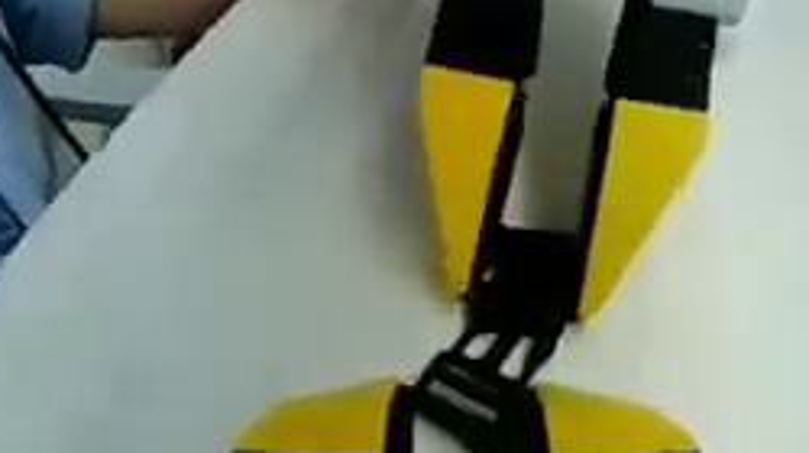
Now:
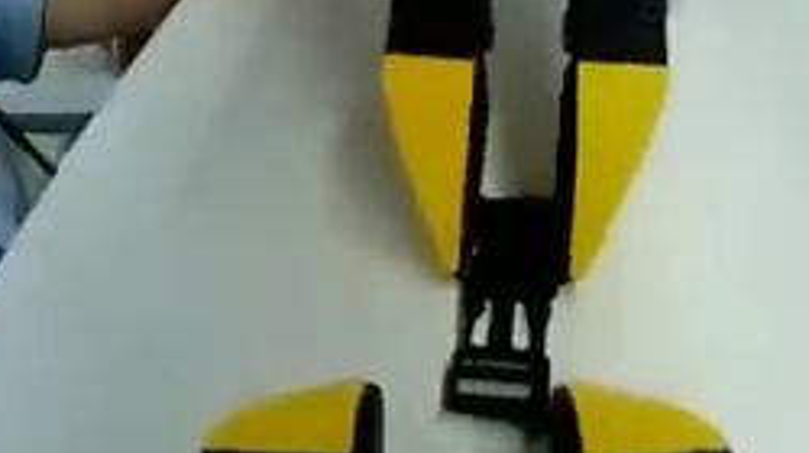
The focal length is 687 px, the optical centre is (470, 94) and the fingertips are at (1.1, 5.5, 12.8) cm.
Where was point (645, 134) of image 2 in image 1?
[677, 177]
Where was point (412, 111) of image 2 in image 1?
[444, 127]
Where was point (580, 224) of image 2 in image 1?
[597, 261]
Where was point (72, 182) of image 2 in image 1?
[106, 170]
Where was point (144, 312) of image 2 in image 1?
[151, 303]
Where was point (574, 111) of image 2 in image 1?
[605, 149]
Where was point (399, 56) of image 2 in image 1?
[439, 69]
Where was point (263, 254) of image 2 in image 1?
[278, 259]
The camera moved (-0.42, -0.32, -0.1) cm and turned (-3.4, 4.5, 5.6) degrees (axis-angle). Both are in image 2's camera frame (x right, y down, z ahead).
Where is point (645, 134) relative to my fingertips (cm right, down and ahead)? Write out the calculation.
Same point in image 1: (677, 177)
Lens distortion: too large to triangulate
Estimated depth ≈ 13.7 cm
Right of the camera = (x − centre x) × depth ÷ focal length = (645 − 470) × 13.7 ÷ 687 = 3.5 cm
Down from the camera = (y − centre y) × depth ÷ focal length = (134 − 94) × 13.7 ÷ 687 = 0.8 cm
Offset = (right, down, depth) − fingertips = (3.5, 0.8, 13.7) − (1.1, 5.5, 12.8) = (2.4, -4.7, 0.9) cm
Between the fingers? no
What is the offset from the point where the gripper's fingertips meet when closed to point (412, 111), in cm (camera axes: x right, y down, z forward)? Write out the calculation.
Same point in image 1: (444, 127)
Lens distortion: small
With the camera's turn undone = (444, 127) rotated by (3.4, -4.5, -5.6) degrees = (391, 91)
Disparity in x = 391 − 412 = -21 px
Pixels from centre = 391 − 470 = -79 px
Depth = (focal length × move right − pixels from centre × move ahead) ÷ disparity = (687 × (-0.42) − (-79) × (-0.1)) ÷ (-21) = (-288.54 − 7.9) ÷ (-21) = -296.44 ÷ (-21) = 14.1 cm
Right of the camera = (x − centre x) × depth ÷ focal length = (412 − 470) × 14.1 ÷ 687 = -1.2 cm
Down from the camera = (y − centre y) × depth ÷ focal length = (111 − 94) × 14.1 ÷ 687 = 0.3 cm
Offset = (right, down, depth) − fingertips = (-1.2, 0.3, 14.1) − (1.1, 5.5, 12.8) = (-2.3, -5.2, 1.3) cm
Between the fingers? no
